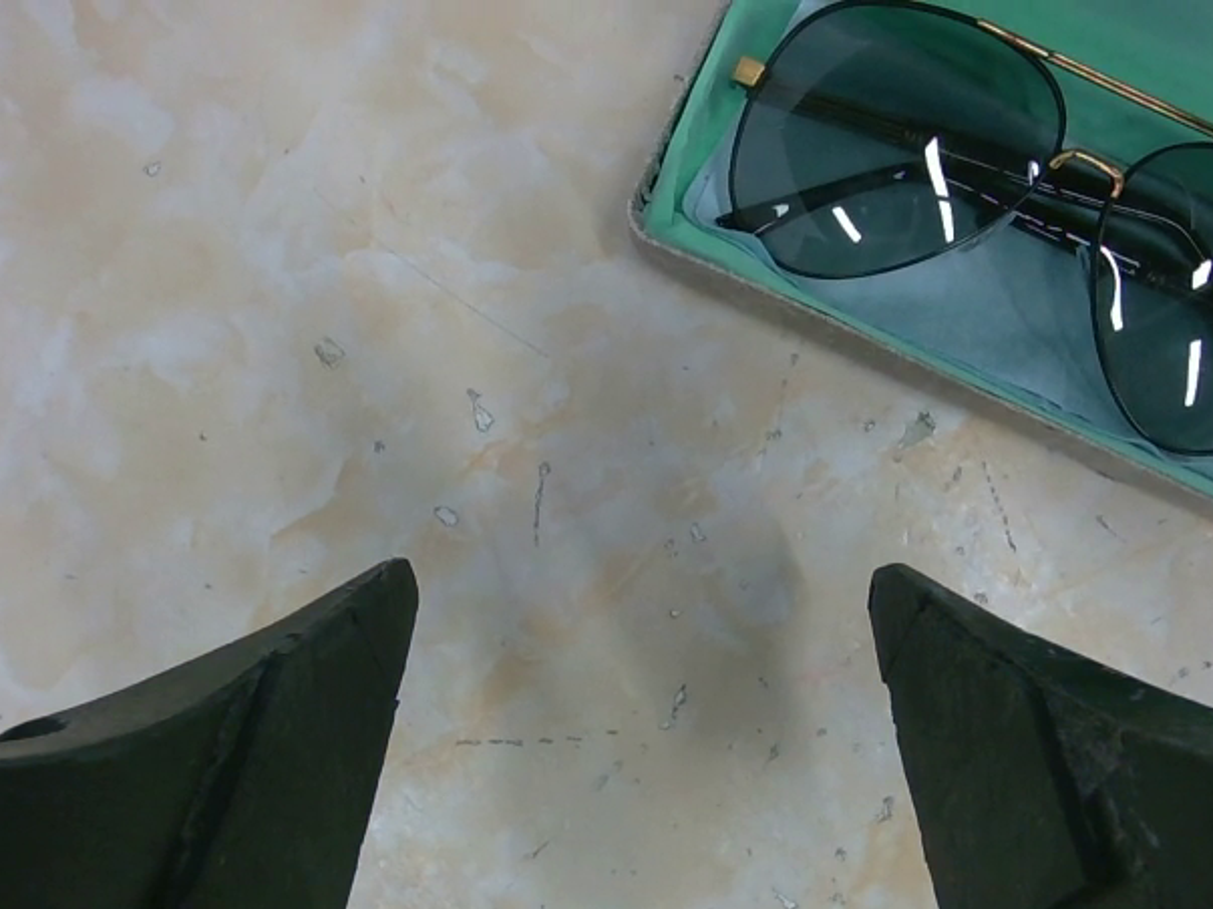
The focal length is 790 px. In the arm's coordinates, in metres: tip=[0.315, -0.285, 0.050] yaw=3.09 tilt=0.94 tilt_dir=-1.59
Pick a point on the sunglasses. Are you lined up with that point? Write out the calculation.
Sunglasses: at (990, 202)
Spot straight below the gripper: (649, 577)
Gap right in the image ≈ 0.072 m
Gap up in the image ≈ 0.079 m
Image right, in the arm's axes = (cos(yaw), sin(yaw)) = (cos(3.09), sin(3.09)) = (-0.999, 0.052)
Image up, in the arm's axes = (-sin(yaw), cos(yaw)) = (-0.052, -0.999)
Move = gap right × image right + gap up × image up = 0.072 × (-0.999, 0.052) + 0.079 × (-0.052, -0.999) = (-0.076, -0.075) m
New position = tip + move = (0.315, -0.285) + (-0.076, -0.075) = (0.239, -0.360) m
Distance to move = √((-0.076)² + (-0.075)²) = 0.107 m
Lined up (within 0.02 m)? 0.107 ≥ 0.02, so no
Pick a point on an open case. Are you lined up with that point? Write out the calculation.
Open case: at (789, 302)
Spot straight below the gripper: (649, 577)
Gap right in the image ≈ 0.030 m
Gap up in the image ≈ 0.059 m
Image right, in the arm's axes = (cos(yaw), sin(yaw)) = (cos(3.09), sin(3.09)) = (-0.999, 0.052)
Image up, in the arm's axes = (-sin(yaw), cos(yaw)) = (-0.052, -0.999)
Move = gap right × image right + gap up × image up = 0.030 × (-0.999, 0.052) + 0.059 × (-0.052, -0.999) = (-0.033, -0.057) m
New position = tip + move = (0.315, -0.285) + (-0.033, -0.057) = (0.282, -0.342) m
Distance to move = √((-0.033)² + (-0.057)²) = 0.066 m
Lined up (within 0.02 m)? 0.066 ≥ 0.02, so no
